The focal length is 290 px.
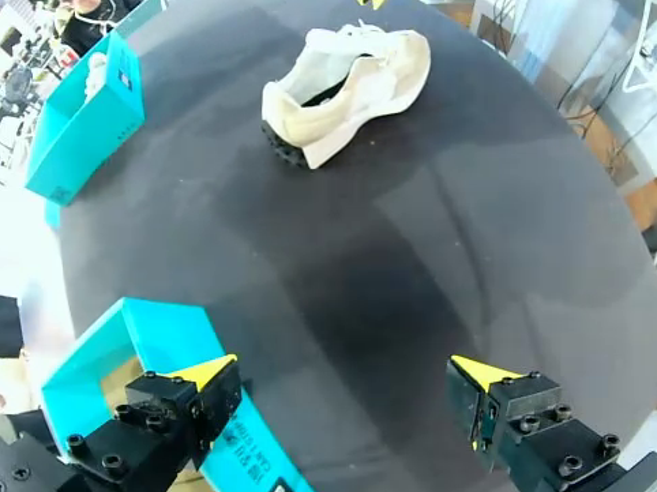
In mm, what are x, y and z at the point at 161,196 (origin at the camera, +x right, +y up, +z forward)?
(-271, 80, 407)

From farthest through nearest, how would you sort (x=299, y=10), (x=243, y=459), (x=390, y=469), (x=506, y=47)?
(x=506, y=47) → (x=299, y=10) → (x=390, y=469) → (x=243, y=459)

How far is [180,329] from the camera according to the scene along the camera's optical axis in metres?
0.278

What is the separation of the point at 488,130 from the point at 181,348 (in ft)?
1.581

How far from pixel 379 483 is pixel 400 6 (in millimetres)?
836

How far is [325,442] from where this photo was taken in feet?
0.951

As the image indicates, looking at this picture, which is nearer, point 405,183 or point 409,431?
point 409,431

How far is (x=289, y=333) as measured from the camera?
328mm

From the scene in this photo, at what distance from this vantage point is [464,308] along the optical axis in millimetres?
304

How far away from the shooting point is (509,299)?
0.296m

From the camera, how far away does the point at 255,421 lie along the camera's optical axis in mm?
288

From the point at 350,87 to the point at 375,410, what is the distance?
1.226ft

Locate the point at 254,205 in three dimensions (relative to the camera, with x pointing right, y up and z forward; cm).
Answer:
(-9.9, 5.4, 37.4)

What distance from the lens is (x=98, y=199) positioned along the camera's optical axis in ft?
1.451

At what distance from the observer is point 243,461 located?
219 mm

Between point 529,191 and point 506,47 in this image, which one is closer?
point 529,191

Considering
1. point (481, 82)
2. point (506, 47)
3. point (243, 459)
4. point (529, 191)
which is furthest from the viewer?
point (506, 47)

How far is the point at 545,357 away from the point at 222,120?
1.934ft

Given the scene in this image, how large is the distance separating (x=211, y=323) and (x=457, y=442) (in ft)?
1.132

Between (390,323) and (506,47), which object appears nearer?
(390,323)

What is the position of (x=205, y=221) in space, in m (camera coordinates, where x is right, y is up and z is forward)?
(-0.175, 0.035, 0.381)

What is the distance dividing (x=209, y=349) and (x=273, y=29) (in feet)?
1.970

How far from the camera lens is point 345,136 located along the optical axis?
1.180 feet
